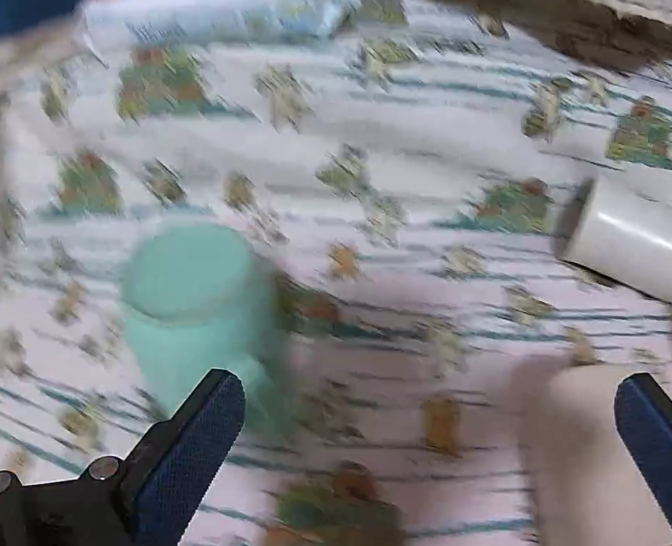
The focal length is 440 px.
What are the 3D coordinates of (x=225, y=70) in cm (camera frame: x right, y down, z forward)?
(-8.5, -14.2, 28.9)

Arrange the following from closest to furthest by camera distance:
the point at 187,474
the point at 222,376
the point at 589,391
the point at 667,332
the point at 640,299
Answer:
1. the point at 187,474
2. the point at 222,376
3. the point at 589,391
4. the point at 667,332
5. the point at 640,299

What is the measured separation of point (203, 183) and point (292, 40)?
14.0cm

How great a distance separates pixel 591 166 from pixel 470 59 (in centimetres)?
14.4

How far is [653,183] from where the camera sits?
1.061 feet

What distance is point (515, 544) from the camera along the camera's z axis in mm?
186

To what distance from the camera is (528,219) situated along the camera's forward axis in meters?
0.370

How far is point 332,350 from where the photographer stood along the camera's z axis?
0.281 meters

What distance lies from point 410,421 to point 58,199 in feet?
1.209

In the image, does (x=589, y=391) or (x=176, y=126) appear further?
(x=176, y=126)

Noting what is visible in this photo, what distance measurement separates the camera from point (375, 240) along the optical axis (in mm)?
361

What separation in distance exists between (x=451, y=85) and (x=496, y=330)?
178 millimetres

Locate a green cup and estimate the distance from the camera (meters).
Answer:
(192, 313), 0.191 meters

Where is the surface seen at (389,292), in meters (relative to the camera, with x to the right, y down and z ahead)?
(0.038, 0.014, 0.317)

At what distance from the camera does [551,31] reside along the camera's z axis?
0.331 metres

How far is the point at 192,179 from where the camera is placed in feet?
1.153

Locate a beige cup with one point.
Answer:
(587,478)

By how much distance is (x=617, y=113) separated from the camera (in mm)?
284

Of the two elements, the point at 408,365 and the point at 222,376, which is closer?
the point at 222,376
